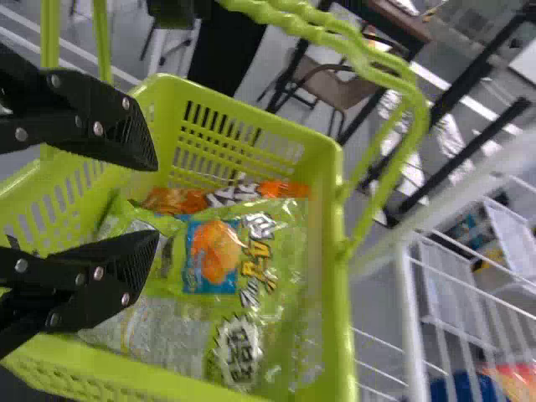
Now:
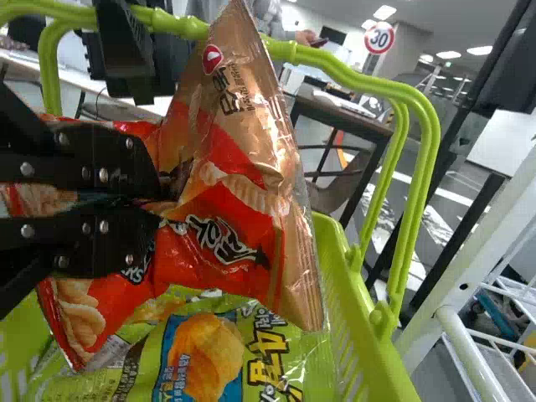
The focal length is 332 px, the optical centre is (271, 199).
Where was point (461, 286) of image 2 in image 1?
[415, 231]
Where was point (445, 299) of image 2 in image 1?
[401, 238]
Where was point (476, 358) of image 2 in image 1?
[405, 281]
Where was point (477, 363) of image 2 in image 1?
[404, 284]
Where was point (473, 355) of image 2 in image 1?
[404, 279]
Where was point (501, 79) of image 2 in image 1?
out of view
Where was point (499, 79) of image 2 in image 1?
out of view
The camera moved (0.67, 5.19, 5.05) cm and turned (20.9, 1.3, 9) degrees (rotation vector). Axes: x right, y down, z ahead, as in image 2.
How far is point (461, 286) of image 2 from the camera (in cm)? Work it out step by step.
Same point in image 1: (415, 231)
Lens distortion: small
Without the rotation = (415, 231) rotated by (-20.9, -1.3, -9) degrees = (433, 336)
Shift in y = 336 − 286 = 50 px
Pixels from centre = 336 − 199 = 137 px
Depth = (focal length × move down − pixels from centre × move ahead) / shift = (332 × 5.19 − 137 × 5.05) / 50 = (1723.08 − 691.85) / 50 = 1031.23 / 50 = 20.6 cm
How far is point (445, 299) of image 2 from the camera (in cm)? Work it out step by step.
Same point in image 1: (401, 238)
Lens distortion: small
Without the rotation = (401, 238) rotated by (-20.9, -1.3, -9) degrees = (421, 347)
Shift in y = 347 − 299 = 48 px
Pixels from centre = 347 − 199 = 148 px
Depth = (focal length × move down − pixels from centre × move ahead) / shift = (332 × 5.19 − 148 × 5.05) / 48 = (1723.08 − 747.4) / 48 = 975.68 / 48 = 20.3 cm
